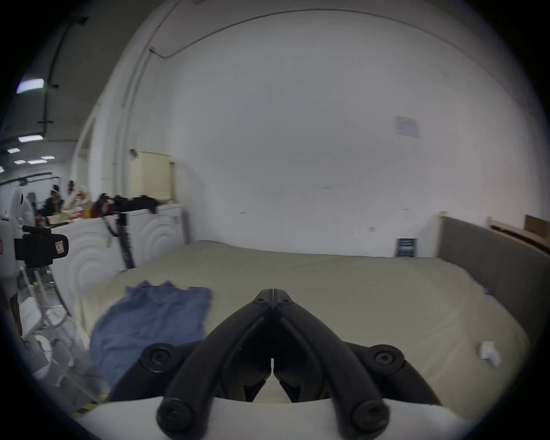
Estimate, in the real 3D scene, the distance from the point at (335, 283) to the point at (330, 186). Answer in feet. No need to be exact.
2
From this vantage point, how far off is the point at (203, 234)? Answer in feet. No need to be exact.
5
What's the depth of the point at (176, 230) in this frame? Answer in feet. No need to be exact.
4
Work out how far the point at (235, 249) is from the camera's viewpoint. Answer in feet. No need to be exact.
4
